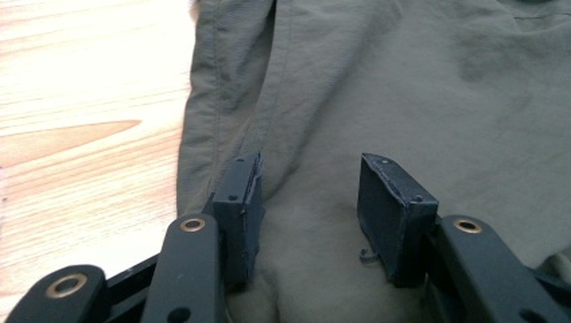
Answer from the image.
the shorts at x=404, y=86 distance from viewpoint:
0.140 metres
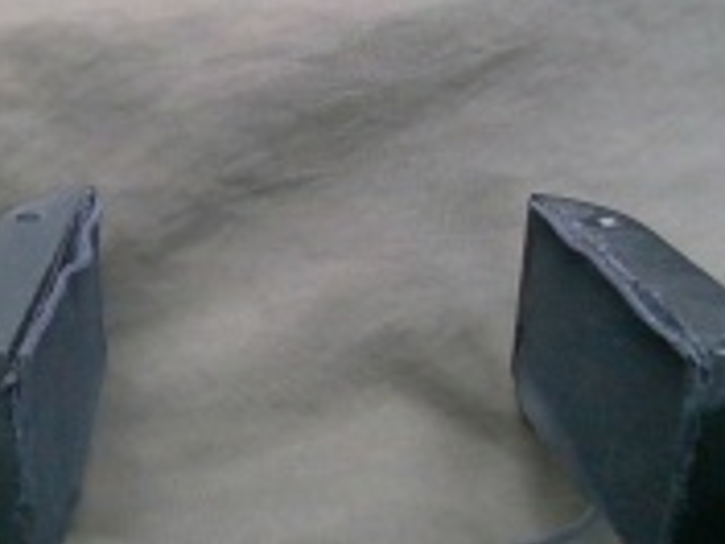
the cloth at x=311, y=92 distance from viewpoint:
0.131 metres
